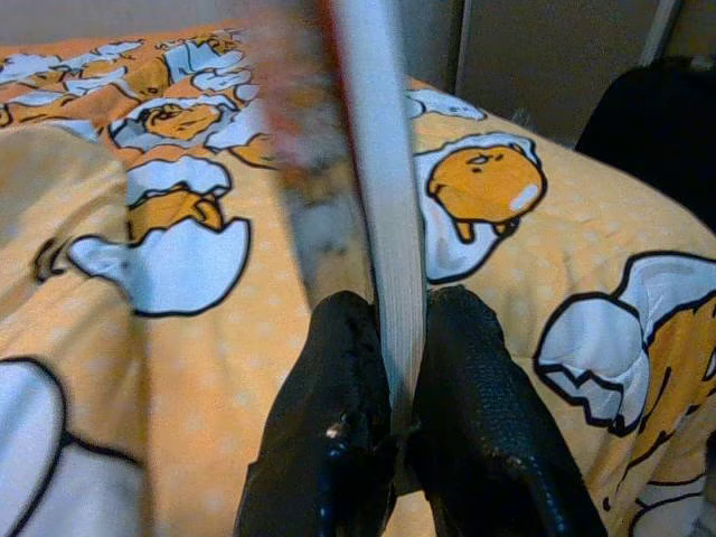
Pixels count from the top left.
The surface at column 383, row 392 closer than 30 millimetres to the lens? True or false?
False.
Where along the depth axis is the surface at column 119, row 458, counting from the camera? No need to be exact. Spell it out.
Two hundred thirty-one millimetres.
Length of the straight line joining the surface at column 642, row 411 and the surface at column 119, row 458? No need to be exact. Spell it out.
Three hundred sixty-three millimetres.
